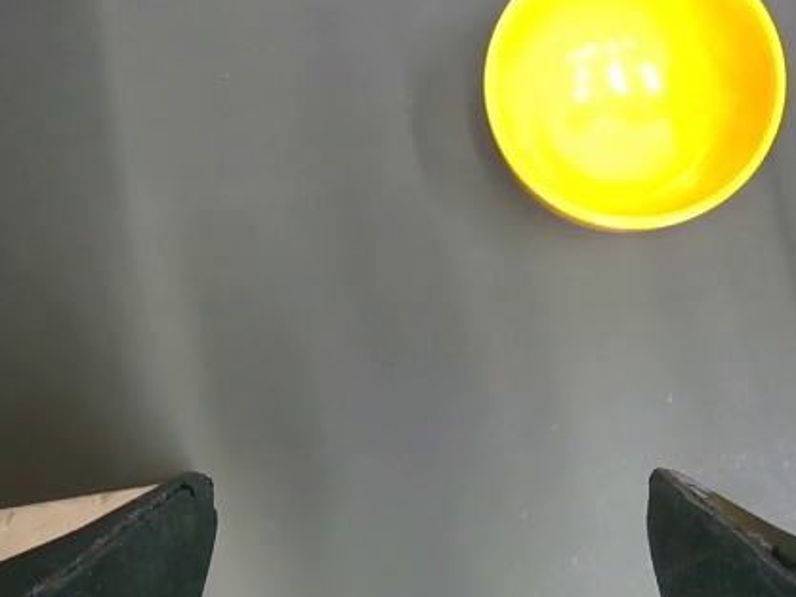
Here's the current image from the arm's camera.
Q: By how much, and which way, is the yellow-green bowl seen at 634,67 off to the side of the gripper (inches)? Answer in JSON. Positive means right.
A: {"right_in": 3.4}
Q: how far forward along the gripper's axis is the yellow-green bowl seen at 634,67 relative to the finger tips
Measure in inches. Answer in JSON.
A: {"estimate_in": 8.8}
